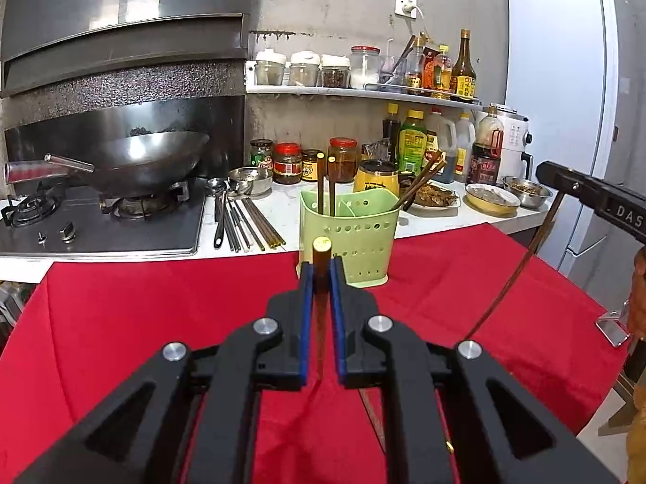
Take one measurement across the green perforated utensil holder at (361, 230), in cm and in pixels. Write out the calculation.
True size ≈ 13.6 cm
Edges: (300, 236), (393, 238)
Apparent size = sqrt((393 - 300)^2 + (238 - 236)^2) = 93 px
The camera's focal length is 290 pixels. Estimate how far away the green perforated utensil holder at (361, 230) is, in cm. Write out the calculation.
Distance = focal length * true size / apparent size = 290 * 13.6 / 93 = 42.4 cm
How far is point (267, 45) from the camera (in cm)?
75.4
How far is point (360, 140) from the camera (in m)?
0.95
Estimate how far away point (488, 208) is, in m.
0.71
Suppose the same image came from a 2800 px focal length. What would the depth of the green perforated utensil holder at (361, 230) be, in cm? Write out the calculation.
Distance = focal length * true size / apparent size = 2800 * 13.6 / 93 = 409.5 cm
